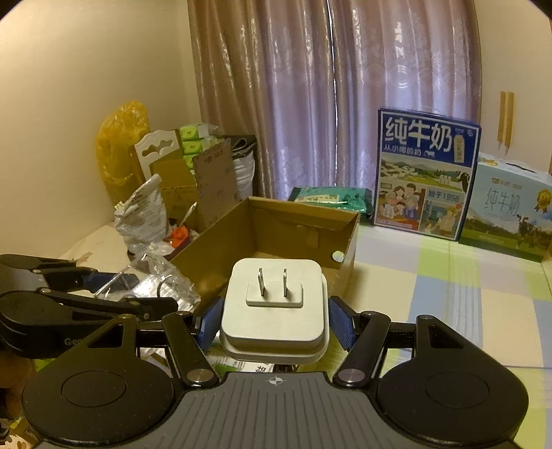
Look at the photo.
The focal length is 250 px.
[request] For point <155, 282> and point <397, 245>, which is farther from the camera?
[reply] point <397, 245>
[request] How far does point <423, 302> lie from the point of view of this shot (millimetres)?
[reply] roughly 389 millimetres
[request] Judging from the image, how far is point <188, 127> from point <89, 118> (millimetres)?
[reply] roughly 641 millimetres
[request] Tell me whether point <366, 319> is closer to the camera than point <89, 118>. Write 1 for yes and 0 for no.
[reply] 1
